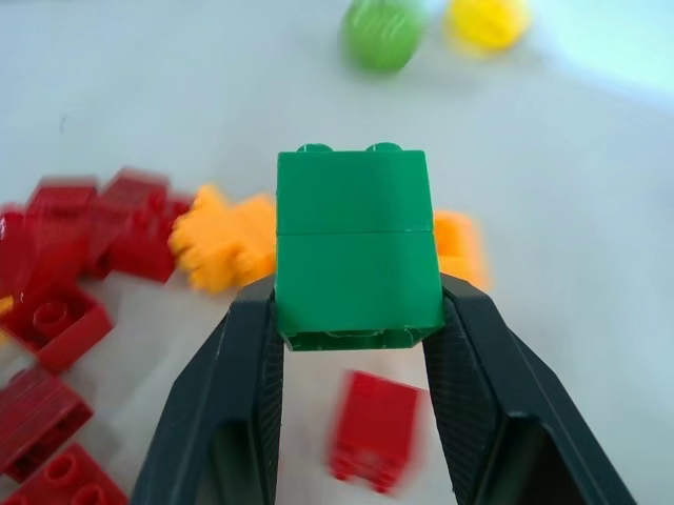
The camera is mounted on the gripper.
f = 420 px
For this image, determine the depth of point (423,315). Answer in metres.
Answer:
About 0.079 m
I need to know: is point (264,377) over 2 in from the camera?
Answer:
Yes
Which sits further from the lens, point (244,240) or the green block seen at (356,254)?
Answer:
Point (244,240)
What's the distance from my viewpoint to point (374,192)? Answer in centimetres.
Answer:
About 8.9 cm
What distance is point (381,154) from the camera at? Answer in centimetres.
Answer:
About 9.3 cm
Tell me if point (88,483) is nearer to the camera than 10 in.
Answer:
Yes
